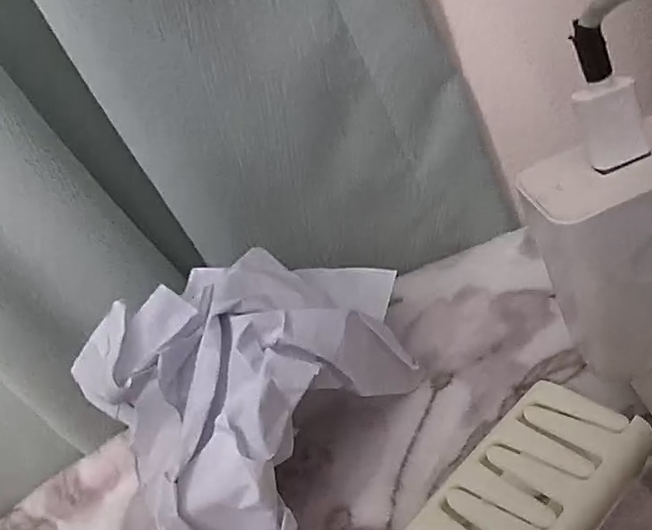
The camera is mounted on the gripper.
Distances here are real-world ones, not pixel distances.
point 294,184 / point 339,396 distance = 8.1 centimetres
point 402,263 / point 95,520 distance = 18.0 centimetres
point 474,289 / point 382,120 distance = 7.5 centimetres
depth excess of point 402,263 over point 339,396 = 4.4 centimetres
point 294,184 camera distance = 21.2 centimetres
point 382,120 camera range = 21.2 centimetres
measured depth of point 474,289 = 20.6 centimetres
